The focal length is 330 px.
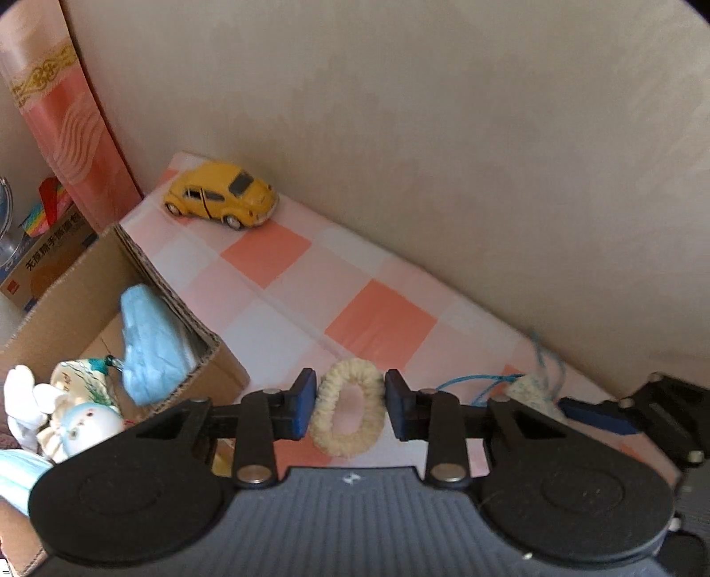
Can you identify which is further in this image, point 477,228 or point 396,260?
point 396,260

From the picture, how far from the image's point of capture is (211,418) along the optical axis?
8.5 cm

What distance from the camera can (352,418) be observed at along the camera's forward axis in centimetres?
18.5

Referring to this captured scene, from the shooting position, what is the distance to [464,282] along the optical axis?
0.230 meters

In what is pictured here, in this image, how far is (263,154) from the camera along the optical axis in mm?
268

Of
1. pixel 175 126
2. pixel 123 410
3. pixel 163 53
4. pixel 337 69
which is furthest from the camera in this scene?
pixel 175 126

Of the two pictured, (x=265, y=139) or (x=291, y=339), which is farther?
(x=265, y=139)

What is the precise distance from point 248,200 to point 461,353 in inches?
8.00

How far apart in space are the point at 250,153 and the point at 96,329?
0.207m

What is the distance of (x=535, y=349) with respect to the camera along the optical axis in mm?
212

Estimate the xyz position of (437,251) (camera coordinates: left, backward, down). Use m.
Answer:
(-0.061, -0.227, -0.033)

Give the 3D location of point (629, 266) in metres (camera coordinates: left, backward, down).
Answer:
(-0.151, -0.131, -0.018)

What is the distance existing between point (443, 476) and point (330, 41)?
8.11 inches

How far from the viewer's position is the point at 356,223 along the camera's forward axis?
26.1cm

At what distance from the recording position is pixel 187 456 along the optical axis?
0.205 ft

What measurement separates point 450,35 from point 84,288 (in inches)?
10.78

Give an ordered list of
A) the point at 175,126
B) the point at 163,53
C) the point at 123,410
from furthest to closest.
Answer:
the point at 175,126 → the point at 163,53 → the point at 123,410

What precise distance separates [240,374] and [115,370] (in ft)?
0.354

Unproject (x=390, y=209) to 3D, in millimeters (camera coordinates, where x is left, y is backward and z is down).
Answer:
(-28, -227, -63)

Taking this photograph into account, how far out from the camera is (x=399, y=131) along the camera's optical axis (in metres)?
0.173

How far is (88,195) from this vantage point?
507mm

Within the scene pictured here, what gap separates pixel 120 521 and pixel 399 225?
228 millimetres

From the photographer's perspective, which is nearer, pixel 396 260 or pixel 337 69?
pixel 337 69
